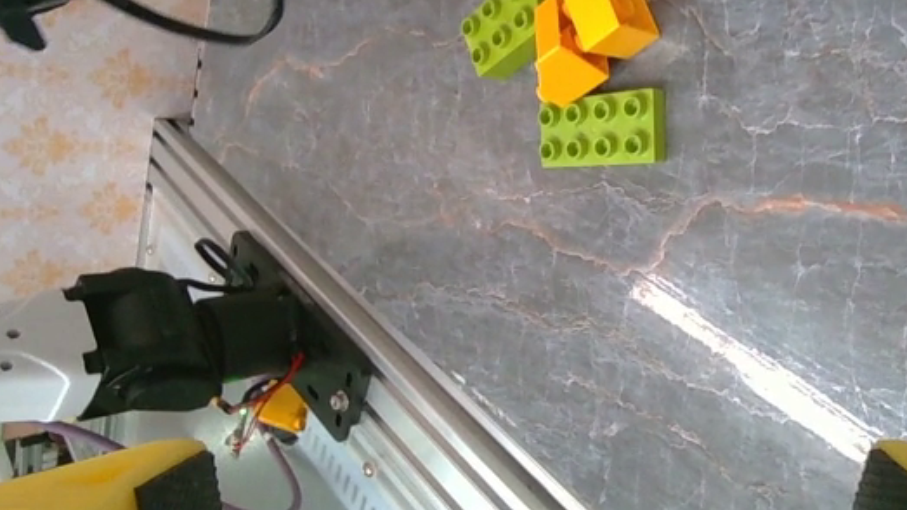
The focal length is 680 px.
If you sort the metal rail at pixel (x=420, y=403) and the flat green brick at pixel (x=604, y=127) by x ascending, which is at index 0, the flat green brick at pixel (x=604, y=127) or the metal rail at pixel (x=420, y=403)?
The metal rail.
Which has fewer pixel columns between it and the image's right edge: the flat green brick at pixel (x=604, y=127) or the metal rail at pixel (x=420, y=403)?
The flat green brick.
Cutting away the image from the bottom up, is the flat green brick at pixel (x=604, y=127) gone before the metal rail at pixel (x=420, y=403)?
No.
